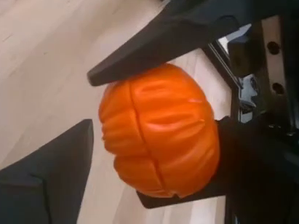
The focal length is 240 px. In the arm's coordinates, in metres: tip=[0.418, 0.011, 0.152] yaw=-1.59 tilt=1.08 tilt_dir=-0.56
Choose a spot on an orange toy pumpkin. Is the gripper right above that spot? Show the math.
Orange toy pumpkin: pixel (159, 131)
Where the gripper would land: (5, 174)
Error right in the image ≈ -0.018 m, ignoring height (the point only appears right of the landing spot because of the viewpoint)
Error up in the image ≈ -0.009 m, ignoring height (the point only appears above the landing spot because of the viewpoint)
Image right, in the arm's axes = (cos(yaw), sin(yaw)) = (cos(-1.59), sin(-1.59)) = (-0.019, -1.000)
Image up, in the arm's axes = (-sin(yaw), cos(yaw)) = (1.000, -0.019)
Move = error right × image right + error up × image up = -0.018 × (-0.019, -1.000) + (-0.009) × (1.000, -0.019) = (-0.009, 0.018) m
Goal = tip + move = (0.418, 0.011) + (-0.009, 0.018) = (0.409, 0.029) m
Length of the move = √((-0.009)² + 0.018²) = 0.02012 m
Lined up (within 0.02 m)? 0.02012 ≥ 0.02, so no
